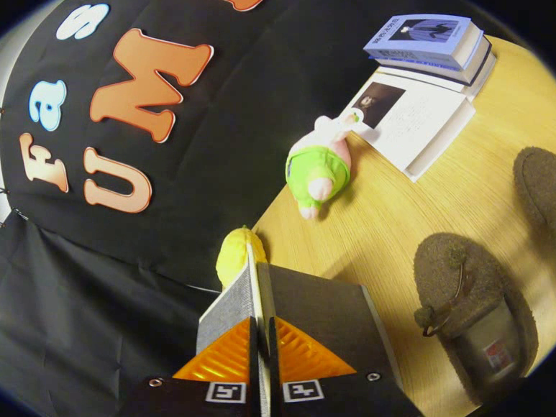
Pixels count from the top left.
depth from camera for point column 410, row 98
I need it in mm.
301 mm
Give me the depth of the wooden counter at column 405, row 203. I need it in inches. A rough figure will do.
12 in
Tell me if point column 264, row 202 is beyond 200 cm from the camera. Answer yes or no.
no
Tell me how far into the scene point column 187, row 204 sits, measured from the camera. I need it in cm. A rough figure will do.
83 cm
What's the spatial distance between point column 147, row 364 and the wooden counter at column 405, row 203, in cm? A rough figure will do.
121 cm
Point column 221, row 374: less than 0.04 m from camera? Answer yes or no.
no
